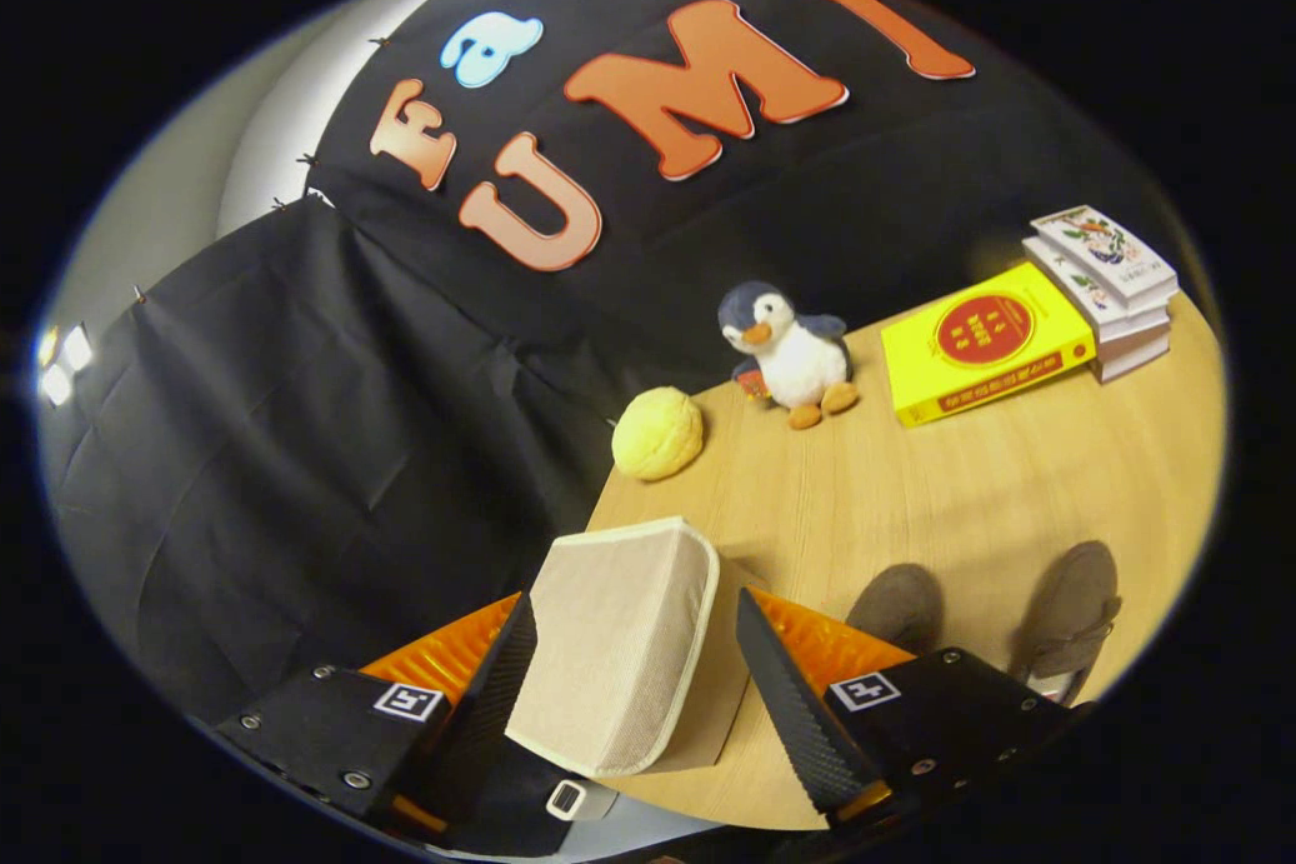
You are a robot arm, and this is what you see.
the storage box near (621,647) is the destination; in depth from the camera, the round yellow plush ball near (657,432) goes closer
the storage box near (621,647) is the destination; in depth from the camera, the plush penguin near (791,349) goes closer
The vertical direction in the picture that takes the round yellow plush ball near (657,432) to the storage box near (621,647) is down.
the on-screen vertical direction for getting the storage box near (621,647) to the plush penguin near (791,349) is up
